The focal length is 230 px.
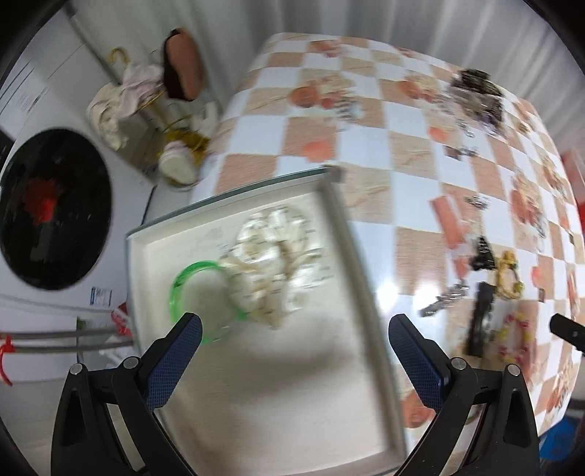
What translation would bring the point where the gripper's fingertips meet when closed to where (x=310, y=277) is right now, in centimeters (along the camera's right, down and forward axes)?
(1.1, -1.6, 2.5)

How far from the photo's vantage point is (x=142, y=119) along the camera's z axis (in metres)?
0.855

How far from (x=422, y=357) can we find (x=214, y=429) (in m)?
0.211

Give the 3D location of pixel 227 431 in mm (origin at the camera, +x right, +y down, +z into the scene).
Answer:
(-66, 178, 161)

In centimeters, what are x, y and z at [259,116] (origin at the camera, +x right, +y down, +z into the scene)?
(-4.6, -17.1, 25.1)

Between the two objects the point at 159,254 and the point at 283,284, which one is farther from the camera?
the point at 159,254

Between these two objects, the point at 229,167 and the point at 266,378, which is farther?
the point at 229,167

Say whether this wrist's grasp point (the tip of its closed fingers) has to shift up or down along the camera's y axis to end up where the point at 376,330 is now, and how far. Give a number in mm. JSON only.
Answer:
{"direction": "down", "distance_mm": 35}

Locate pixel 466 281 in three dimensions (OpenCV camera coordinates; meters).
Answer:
(0.182, 0.033, 0.187)

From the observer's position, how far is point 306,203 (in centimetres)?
20.6

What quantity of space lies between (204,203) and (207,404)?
0.191 meters

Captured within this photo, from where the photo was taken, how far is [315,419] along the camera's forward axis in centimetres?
16.2

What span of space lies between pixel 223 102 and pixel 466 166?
2.849 feet

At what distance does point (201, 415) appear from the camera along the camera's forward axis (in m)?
0.166

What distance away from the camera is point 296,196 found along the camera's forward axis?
0.676 ft

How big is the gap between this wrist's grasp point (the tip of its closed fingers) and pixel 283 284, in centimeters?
2.5

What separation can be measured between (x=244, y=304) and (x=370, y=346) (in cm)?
11.4

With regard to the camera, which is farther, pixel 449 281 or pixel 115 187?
pixel 115 187

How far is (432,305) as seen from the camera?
0.185 meters

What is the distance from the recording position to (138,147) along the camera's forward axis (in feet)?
2.925

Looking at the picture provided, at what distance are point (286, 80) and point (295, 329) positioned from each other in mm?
332

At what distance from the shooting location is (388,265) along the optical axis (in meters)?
0.198

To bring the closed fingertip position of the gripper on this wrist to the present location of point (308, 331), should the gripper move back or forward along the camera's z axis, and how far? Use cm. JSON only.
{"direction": "forward", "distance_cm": 5.2}

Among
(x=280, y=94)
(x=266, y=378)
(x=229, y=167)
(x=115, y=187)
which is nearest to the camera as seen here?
(x=266, y=378)

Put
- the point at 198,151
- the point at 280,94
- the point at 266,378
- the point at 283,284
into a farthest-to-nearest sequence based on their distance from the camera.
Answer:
the point at 198,151
the point at 280,94
the point at 266,378
the point at 283,284

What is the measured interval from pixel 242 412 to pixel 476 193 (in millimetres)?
357

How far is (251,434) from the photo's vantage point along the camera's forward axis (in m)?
0.160
